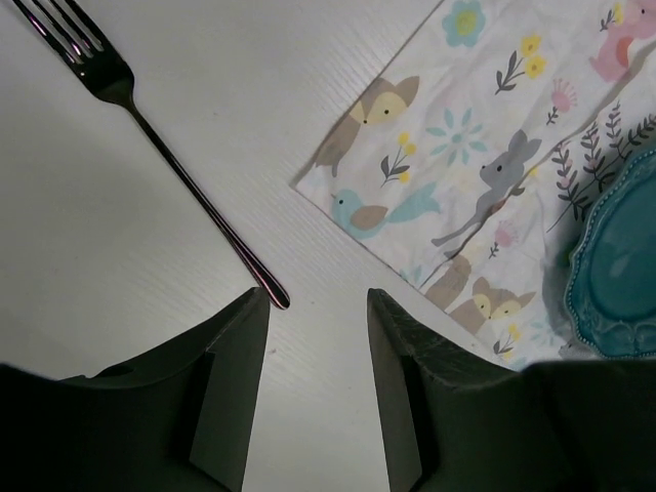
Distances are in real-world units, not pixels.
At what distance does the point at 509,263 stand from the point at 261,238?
7.44 inches

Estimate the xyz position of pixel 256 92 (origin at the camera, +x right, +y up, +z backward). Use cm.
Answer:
(-4.1, 8.8, -22.1)

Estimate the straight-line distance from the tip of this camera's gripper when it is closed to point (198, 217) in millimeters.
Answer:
118

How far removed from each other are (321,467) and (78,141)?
294 millimetres

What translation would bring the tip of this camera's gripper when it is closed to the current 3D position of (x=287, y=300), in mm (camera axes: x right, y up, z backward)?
(-23, -17, -120)

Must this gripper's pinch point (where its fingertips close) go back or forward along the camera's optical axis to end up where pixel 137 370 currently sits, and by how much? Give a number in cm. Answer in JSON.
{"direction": "back", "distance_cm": 7.6}

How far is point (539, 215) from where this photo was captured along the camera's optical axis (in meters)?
0.297

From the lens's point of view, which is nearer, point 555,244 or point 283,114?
point 283,114

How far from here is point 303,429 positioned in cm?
31.2

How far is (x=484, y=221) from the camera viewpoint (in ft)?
0.941

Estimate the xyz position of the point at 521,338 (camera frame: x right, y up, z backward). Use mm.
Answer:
(161, -73, -336)

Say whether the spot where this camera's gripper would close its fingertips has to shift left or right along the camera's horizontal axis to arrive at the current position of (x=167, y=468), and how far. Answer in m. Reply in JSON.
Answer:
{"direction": "left", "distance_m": 0.021}

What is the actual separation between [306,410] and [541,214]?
23.0 centimetres

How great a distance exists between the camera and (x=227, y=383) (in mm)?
94

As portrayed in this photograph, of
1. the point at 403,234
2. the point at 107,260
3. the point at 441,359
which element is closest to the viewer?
the point at 441,359

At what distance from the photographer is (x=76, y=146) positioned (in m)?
0.207

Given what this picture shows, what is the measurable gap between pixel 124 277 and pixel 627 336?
1.330ft

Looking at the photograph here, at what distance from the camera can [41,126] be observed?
200 mm

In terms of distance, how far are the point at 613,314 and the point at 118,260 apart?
0.389 meters

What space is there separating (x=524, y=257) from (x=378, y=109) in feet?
0.538

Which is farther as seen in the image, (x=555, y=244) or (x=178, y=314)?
(x=555, y=244)

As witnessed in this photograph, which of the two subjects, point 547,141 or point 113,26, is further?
point 547,141

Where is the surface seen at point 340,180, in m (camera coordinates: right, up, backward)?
(0.006, 0.044, -0.250)

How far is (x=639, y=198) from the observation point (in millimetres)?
309

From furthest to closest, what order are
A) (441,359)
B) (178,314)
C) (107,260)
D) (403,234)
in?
(403,234) > (178,314) > (107,260) > (441,359)

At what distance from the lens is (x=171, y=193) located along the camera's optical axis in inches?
8.95

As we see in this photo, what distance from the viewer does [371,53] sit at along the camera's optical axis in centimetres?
22.9
